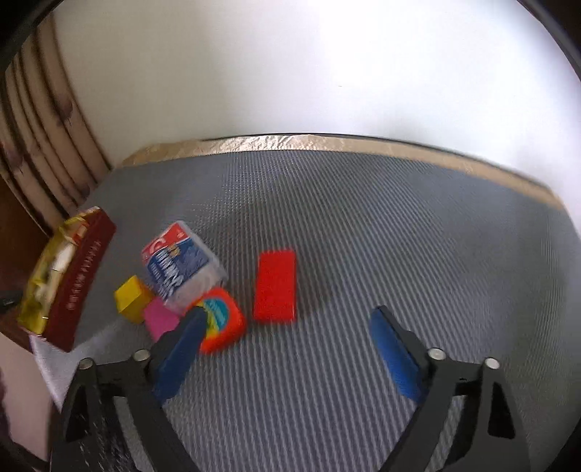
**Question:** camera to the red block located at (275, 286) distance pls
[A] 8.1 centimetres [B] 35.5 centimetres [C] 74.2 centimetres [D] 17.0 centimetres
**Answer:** [D]

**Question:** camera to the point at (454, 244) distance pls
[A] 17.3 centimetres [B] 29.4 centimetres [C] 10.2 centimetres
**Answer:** [A]

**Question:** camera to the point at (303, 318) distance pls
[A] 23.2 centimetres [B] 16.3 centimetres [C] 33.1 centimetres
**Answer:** [B]

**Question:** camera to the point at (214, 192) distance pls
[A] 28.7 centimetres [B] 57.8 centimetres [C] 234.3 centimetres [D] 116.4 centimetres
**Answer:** [A]

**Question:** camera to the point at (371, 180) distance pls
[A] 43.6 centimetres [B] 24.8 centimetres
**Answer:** [B]

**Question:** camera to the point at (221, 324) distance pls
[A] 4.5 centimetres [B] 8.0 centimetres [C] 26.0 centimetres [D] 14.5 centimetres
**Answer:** [D]

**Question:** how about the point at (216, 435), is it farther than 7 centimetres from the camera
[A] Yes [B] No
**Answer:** [A]

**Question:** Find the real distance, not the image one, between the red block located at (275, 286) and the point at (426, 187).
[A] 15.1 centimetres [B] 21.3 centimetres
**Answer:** [B]

